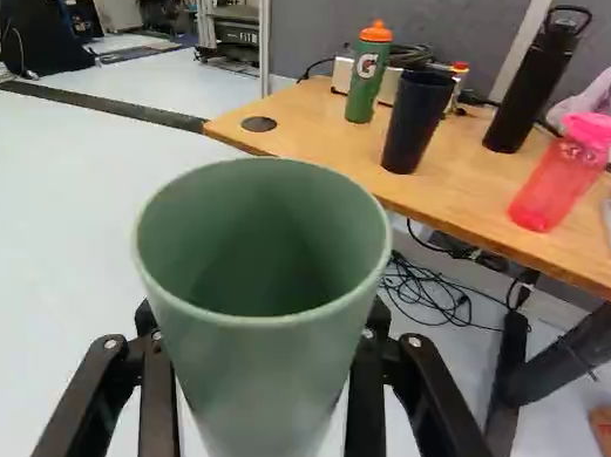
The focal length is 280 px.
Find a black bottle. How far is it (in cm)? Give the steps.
Position in the image: (536, 79)
Opposite edges: (518, 69), (554, 87)
Span in pixels = √((554 − 518)² + (87 − 69)²) = 40 px
Physical span ≈ 6.9 cm
Depth = focal length × physical span / span in pixels = 280 × 6.9 / 40 = 48.3 cm
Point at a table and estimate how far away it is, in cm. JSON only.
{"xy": [319, 136], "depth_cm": 65.9}
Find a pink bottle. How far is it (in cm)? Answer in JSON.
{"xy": [565, 171], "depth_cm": 36.6}
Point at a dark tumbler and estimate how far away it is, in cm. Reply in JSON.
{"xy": [418, 120], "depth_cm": 46.4}
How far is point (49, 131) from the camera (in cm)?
217.8
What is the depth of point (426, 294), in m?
1.057
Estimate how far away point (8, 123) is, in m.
2.310
